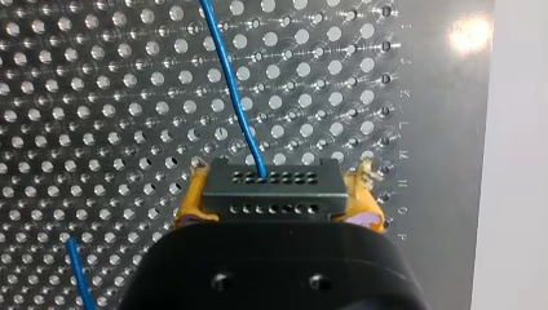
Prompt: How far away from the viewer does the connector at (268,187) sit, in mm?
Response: About 121 millimetres from the camera.

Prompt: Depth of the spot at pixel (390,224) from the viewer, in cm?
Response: About 27.4 centimetres from the camera.

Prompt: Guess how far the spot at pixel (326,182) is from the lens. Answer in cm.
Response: 12.3 centimetres, roughly.

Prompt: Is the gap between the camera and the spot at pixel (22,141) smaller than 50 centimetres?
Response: yes

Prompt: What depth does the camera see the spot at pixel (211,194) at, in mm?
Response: 119 millimetres.

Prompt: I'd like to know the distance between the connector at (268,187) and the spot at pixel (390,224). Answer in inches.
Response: Close to 7.0 inches.

